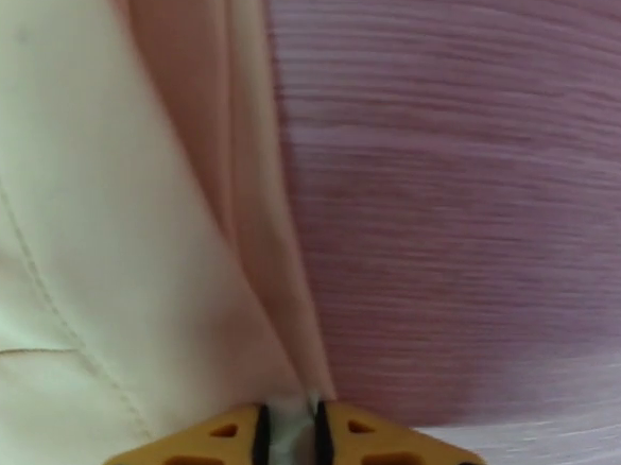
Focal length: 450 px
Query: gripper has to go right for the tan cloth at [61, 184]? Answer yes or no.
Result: No
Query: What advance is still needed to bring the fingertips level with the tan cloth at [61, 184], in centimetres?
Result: 1.2 cm in the pointing direction.
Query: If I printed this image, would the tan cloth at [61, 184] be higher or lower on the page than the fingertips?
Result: The tan cloth at [61, 184] is higher in the image.
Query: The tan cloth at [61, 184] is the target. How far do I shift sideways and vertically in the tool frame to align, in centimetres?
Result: You'd move 4.5 cm to the left and 5.2 cm up.
